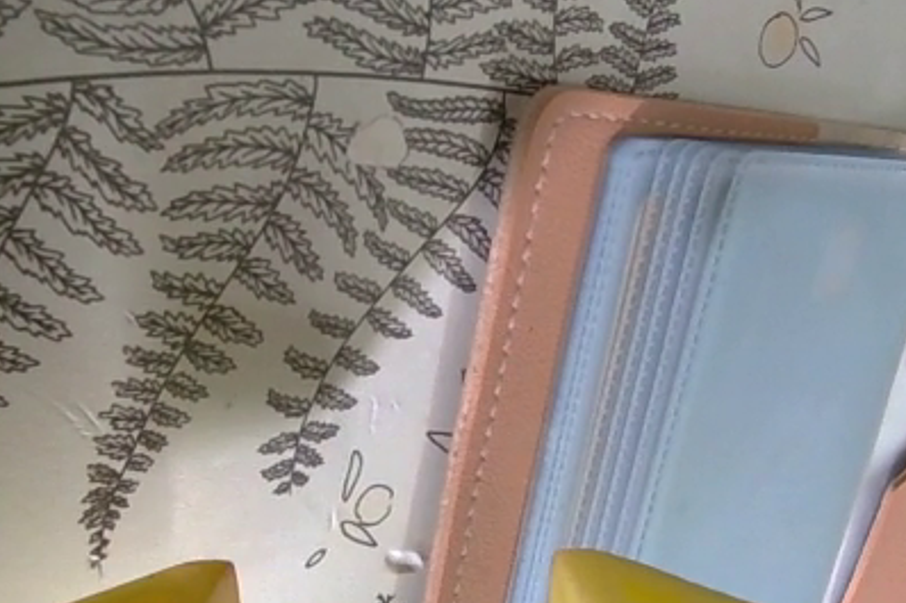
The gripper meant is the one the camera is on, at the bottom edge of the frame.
The open brown leather card holder @ (474, 481) sits 26 millimetres from the gripper's fingertips.
